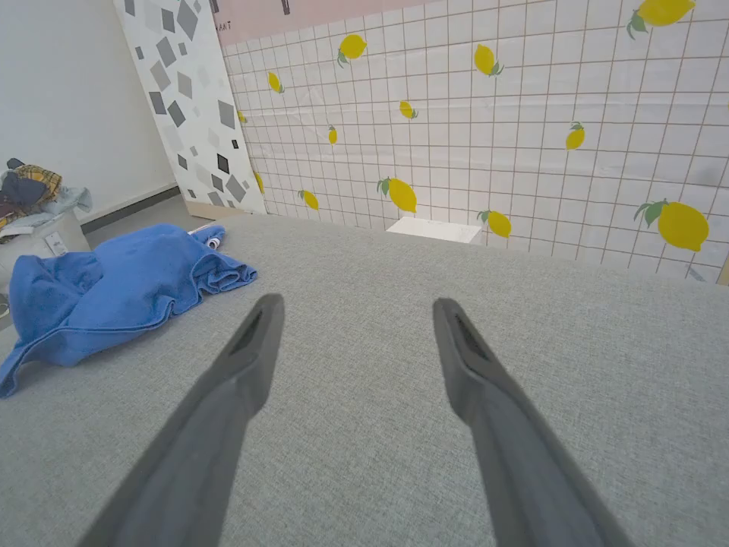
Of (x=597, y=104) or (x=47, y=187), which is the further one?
(x=47, y=187)

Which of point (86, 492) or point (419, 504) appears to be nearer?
point (419, 504)

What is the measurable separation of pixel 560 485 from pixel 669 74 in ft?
2.588

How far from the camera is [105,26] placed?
5.025ft

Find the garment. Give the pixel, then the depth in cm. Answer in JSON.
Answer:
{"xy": [108, 292], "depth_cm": 30.8}

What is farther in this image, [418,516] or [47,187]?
[47,187]

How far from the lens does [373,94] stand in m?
0.888

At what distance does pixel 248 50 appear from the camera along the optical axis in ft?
3.337

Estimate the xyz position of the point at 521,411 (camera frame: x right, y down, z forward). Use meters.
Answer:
(0.030, 0.026, 0.072)

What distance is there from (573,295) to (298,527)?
0.843 feet

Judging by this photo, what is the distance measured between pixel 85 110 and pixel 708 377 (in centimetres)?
210.8

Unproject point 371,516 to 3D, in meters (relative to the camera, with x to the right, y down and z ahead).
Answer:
(0.004, 0.115, 0.176)

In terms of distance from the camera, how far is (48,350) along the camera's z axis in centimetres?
29.1

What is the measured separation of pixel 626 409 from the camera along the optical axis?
20.7 cm

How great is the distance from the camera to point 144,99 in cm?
172.8

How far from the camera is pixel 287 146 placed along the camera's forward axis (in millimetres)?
1119

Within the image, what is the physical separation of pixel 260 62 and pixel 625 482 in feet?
3.809

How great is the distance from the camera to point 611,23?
60.7 cm
